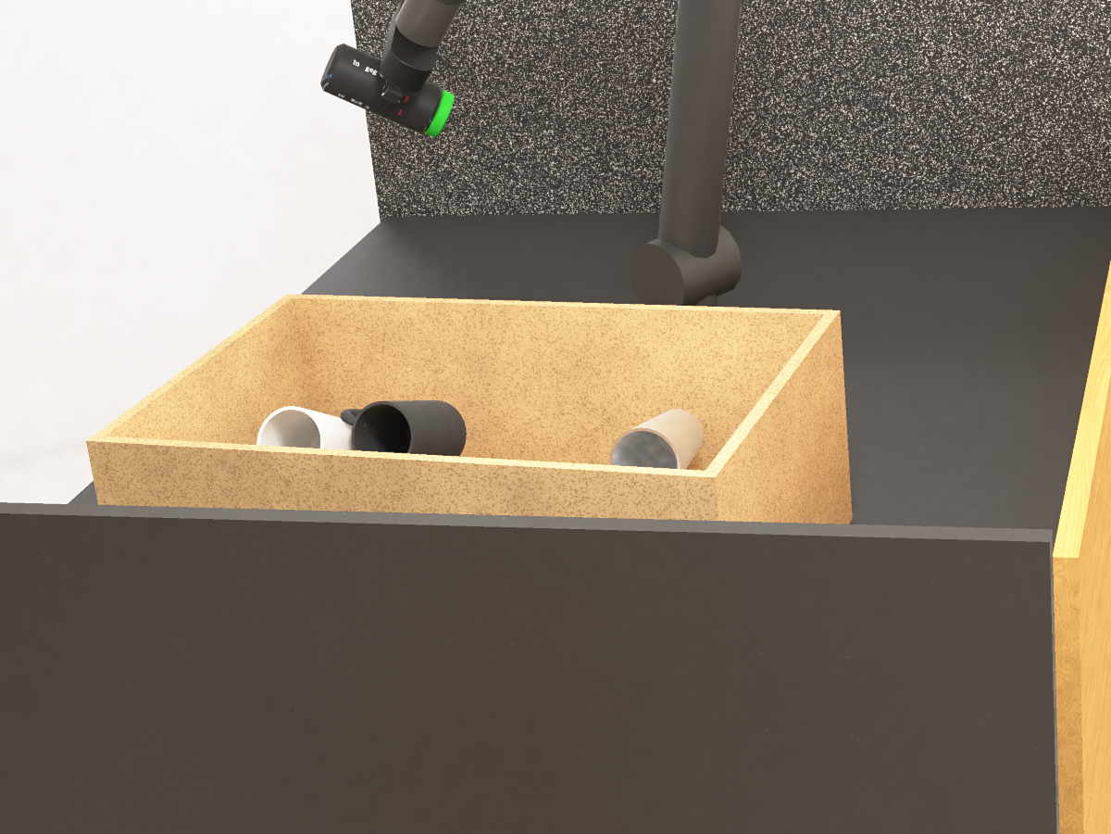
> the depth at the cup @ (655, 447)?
2.28 metres
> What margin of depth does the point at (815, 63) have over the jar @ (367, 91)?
0.44 metres
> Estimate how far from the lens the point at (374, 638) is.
1.74 metres
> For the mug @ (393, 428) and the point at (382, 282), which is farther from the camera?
the point at (382, 282)
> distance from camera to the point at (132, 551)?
1.77 metres
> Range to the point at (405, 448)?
2.32 metres
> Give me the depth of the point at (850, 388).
2.63 metres
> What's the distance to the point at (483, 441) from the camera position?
2.41 metres
